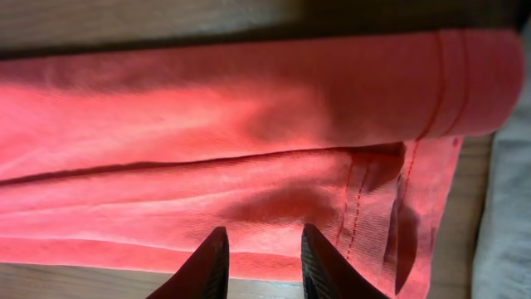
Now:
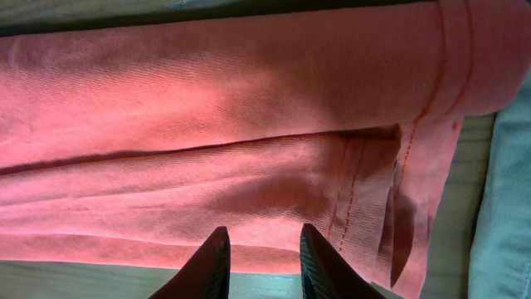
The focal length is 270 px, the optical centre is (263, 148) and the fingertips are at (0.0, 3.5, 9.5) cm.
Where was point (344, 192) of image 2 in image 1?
[351, 203]
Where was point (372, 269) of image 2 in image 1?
[377, 277]
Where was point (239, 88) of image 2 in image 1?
[254, 108]
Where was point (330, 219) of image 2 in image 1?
[338, 229]
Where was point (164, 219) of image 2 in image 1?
[179, 227]
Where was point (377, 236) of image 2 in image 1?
[382, 246]
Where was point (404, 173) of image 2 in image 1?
[408, 186]
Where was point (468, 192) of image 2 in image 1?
[469, 204]
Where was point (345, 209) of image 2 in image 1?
[352, 220]
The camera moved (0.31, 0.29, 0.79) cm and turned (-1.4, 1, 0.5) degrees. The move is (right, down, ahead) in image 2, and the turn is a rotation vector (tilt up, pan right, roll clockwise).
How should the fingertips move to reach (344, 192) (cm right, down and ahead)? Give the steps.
In image 1: (351, 203)
Lens distortion: small
Corrected for the turn = (351, 203) rotated by (1.4, -1, -0.5) degrees = (346, 195)
Parallax in y = 195 - 192 = 3 px, too small to triangulate
Depth by eye ~ 10.1 cm
Right of the camera = (x - centre x) * depth / focal length = (344 - 263) * 10.1 / 270 = 3.0 cm
Down from the camera = (y - centre y) * depth / focal length = (192 - 148) * 10.1 / 270 = 1.6 cm
Offset = (right, down, depth) - fingertips = (3.0, 1.6, 10.1) - (0.0, 3.5, 9.5) = (3.0, -1.9, 0.6) cm
Is that point where the fingertips would close? maybe
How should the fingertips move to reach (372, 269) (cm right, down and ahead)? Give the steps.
In image 1: (377, 277)
Lens distortion: small
Corrected for the turn = (377, 277) rotated by (1.4, -1, -0.5) degrees = (371, 267)
Parallax in y = 267 - 269 = -2 px, too small to triangulate
Depth by eye ~ 10.0 cm
Right of the camera = (x - centre x) * depth / focal length = (372 - 263) * 10.0 / 270 = 4.0 cm
Down from the camera = (y - centre y) * depth / focal length = (269 - 148) * 10.0 / 270 = 4.5 cm
Offset = (right, down, depth) - fingertips = (4.0, 4.5, 10.0) - (0.0, 3.5, 9.5) = (4.0, 1.0, 0.5) cm
Is that point where the fingertips would close? maybe
